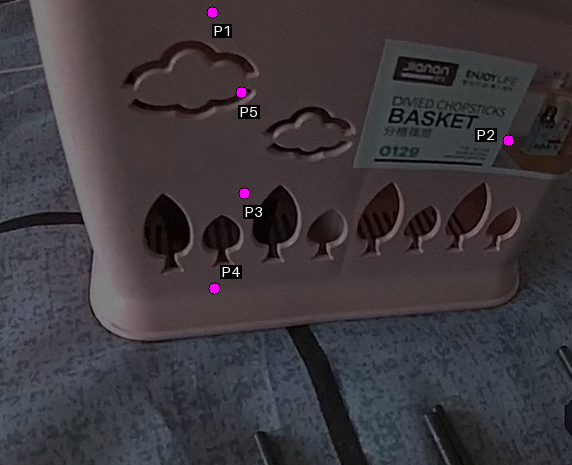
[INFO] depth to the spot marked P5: 11 cm
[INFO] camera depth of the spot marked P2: 13 cm
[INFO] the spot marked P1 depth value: 9 cm
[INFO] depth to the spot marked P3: 13 cm
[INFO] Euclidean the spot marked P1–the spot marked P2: 8 cm
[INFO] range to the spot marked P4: 15 cm
